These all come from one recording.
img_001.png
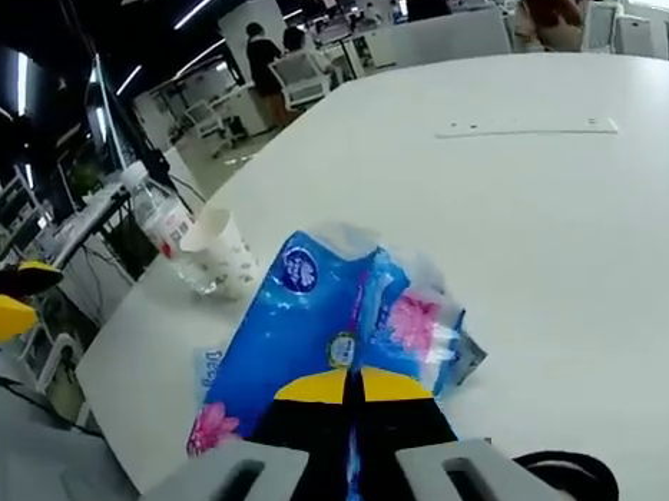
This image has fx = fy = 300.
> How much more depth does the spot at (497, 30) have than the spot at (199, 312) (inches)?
15.2 inches
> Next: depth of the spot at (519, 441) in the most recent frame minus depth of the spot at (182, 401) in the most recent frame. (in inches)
-4.5 inches
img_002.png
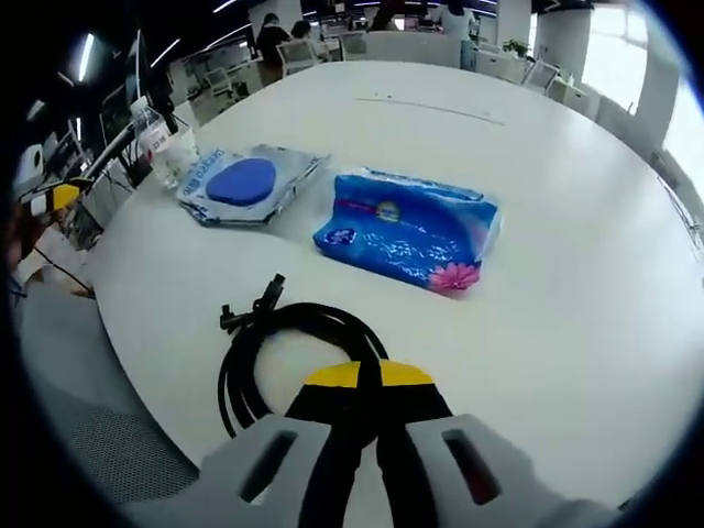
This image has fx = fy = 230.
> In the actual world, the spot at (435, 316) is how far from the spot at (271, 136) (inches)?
14.0 inches
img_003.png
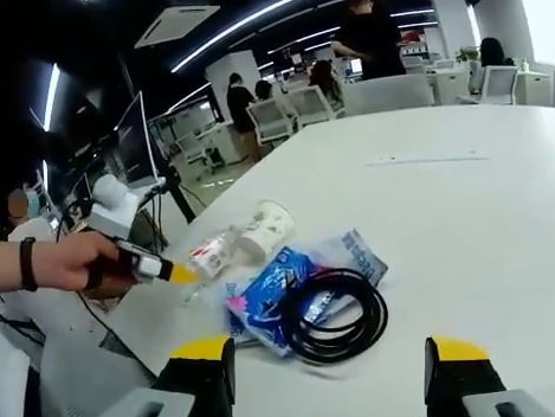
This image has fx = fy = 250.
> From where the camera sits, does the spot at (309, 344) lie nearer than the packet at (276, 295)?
yes
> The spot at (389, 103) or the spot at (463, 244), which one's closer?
the spot at (463, 244)
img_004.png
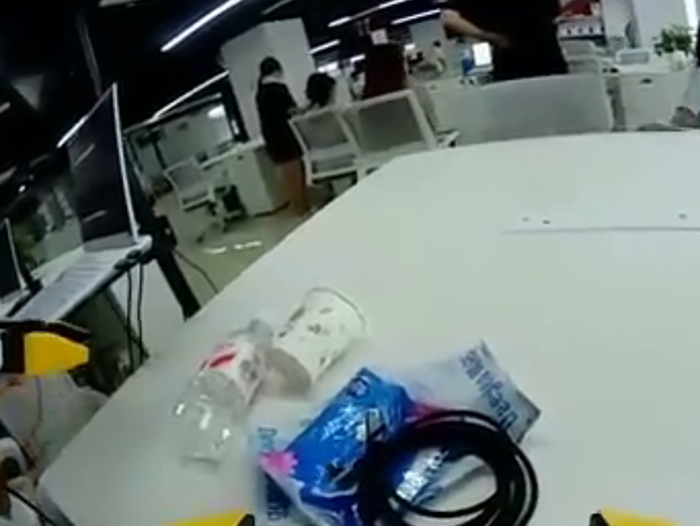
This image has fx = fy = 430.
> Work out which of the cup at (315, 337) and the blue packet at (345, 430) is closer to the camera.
the blue packet
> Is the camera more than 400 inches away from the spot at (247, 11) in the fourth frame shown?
no
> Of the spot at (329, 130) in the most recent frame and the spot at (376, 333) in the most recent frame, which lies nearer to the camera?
the spot at (376, 333) in the most recent frame
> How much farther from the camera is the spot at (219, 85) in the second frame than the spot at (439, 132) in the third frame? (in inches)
83.9 inches
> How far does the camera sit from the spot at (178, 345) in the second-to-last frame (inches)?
12.0 inches
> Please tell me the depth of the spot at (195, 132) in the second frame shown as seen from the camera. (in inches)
17.9 inches
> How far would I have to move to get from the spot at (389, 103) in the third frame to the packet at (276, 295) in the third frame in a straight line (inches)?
44.6 inches
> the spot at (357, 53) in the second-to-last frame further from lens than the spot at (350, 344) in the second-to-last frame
yes
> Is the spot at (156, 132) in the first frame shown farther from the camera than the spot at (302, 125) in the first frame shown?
yes
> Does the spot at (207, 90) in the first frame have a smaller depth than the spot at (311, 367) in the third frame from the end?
no
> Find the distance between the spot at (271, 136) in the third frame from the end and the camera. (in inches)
12.7 inches
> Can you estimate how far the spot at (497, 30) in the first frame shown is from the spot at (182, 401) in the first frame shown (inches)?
48.7 inches
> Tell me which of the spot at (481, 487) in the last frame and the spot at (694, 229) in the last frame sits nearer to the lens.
the spot at (481, 487) in the last frame
